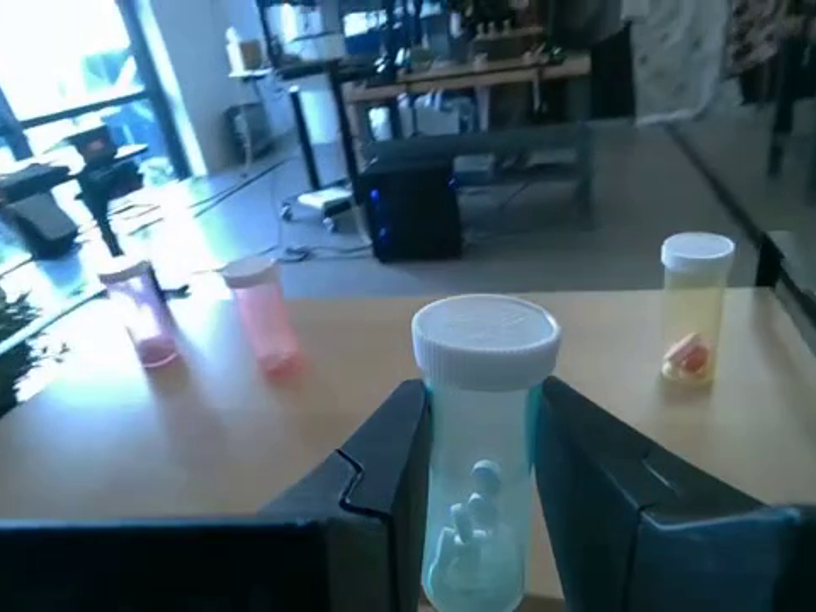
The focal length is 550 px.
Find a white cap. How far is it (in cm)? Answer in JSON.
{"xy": [485, 337], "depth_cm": 9.5}
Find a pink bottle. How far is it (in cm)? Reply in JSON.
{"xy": [252, 274], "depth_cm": 26.4}
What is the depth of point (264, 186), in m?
4.575
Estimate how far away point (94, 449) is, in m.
0.261
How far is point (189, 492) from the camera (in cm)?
22.7
